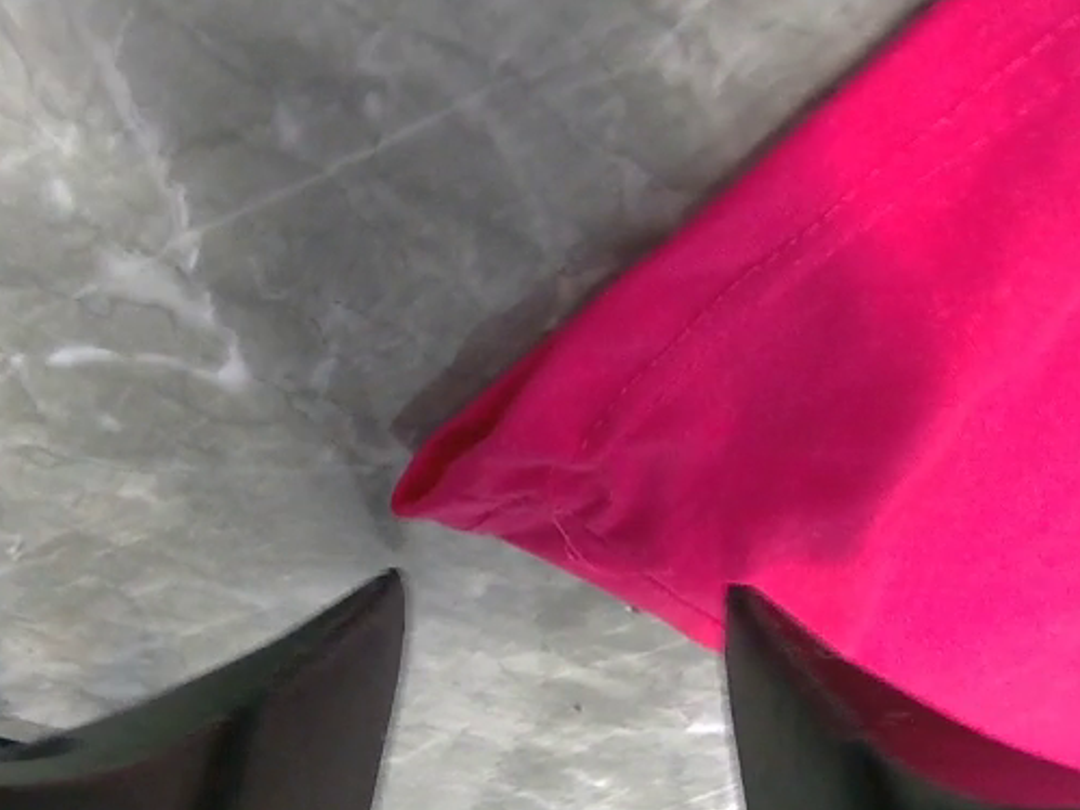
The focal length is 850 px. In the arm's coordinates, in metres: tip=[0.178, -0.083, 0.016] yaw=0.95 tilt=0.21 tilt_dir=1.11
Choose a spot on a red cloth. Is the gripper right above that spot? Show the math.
Red cloth: pixel (949, 388)
Going straight down, the gripper lands at: (554, 557)
Gap right in the image ≈ 0.065 m
Gap up in the image ≈ 0.033 m
Image right, in the arm's axes = (cos(yaw), sin(yaw)) = (cos(0.95), sin(0.95)) = (0.582, 0.813)
Image up, in the arm's axes = (-sin(yaw), cos(yaw)) = (-0.813, 0.582)
Move = gap right · image right + gap up · image up = 0.065 · (0.582, 0.813) + 0.033 · (-0.813, 0.582) = (0.011, 0.072) m
Target = tip + move = (0.178, -0.083) + (0.011, 0.072) = (0.189, -0.011) m
Distance to move = √(0.011² + 0.072²) = 0.073 m
Lined up (within 0.02 m)? 0.073 ≥ 0.02, so no
